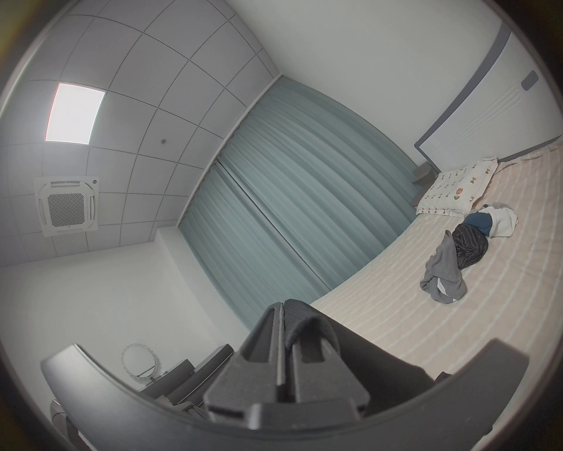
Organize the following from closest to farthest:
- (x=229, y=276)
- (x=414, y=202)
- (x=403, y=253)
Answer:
(x=403, y=253), (x=414, y=202), (x=229, y=276)

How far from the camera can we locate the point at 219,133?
1960mm

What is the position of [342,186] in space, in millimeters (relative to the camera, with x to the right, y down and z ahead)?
(666, -430, 1561)

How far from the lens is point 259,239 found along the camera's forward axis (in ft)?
6.599

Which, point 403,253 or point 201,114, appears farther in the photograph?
point 201,114

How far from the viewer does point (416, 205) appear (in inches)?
48.81

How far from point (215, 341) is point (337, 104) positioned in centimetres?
385.8

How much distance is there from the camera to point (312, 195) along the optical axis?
1.697m

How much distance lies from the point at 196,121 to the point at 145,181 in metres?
1.076

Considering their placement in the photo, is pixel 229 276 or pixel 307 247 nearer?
pixel 307 247

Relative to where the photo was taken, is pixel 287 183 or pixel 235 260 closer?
pixel 287 183

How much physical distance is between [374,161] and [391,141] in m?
0.327

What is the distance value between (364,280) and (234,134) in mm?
2518

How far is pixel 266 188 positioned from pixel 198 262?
6.279 ft

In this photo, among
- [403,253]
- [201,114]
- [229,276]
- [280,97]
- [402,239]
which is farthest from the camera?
[229,276]

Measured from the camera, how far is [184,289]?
7.131ft

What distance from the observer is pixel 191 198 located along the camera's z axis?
2.524 m

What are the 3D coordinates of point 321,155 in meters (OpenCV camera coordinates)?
(0.463, -0.803, 1.622)

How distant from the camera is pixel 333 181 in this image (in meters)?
1.594

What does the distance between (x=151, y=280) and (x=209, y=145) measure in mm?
2437

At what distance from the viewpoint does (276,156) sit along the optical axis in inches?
72.23

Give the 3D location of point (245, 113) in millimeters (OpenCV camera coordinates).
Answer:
(-530, -1690, 1940)

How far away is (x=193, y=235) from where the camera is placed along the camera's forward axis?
260.9 cm
